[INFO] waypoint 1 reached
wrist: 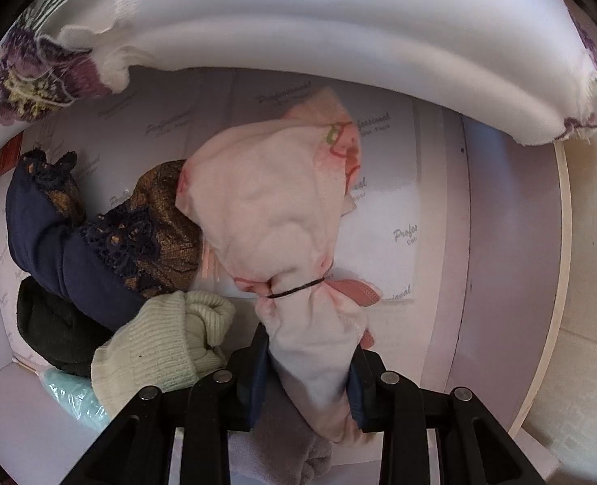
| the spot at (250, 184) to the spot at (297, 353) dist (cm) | 6.5 |
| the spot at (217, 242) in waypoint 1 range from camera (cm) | 8.9 |
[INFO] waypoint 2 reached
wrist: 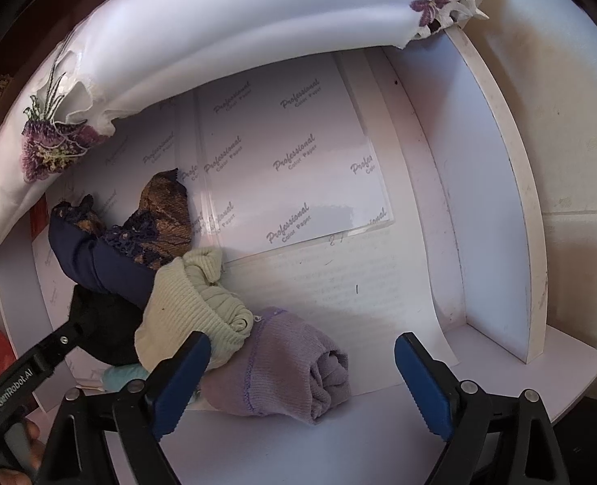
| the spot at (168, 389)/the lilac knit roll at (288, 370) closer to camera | spot at (168, 389) |
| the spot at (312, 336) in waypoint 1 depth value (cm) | 8.6 |
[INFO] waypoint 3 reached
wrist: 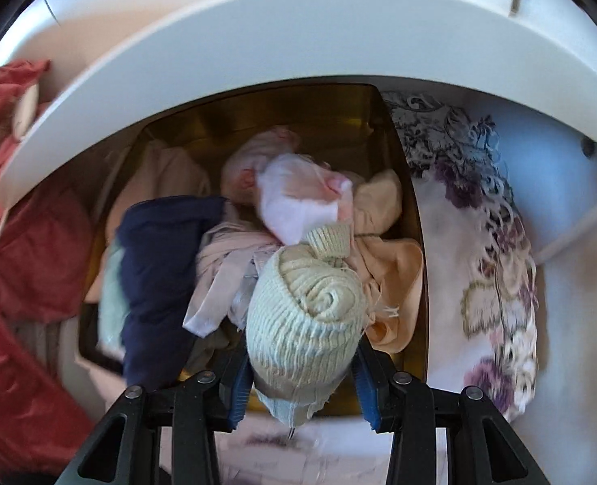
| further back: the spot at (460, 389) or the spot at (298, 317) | spot at (460, 389) |
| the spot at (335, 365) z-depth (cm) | 8.2 |
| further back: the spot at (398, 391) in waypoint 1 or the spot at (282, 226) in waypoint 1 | spot at (282, 226) in waypoint 1 |
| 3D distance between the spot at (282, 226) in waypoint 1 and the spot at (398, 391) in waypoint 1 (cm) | 7.0 |
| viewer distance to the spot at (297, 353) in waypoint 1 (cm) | 8.6 |
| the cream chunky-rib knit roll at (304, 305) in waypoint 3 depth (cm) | 8.2 |
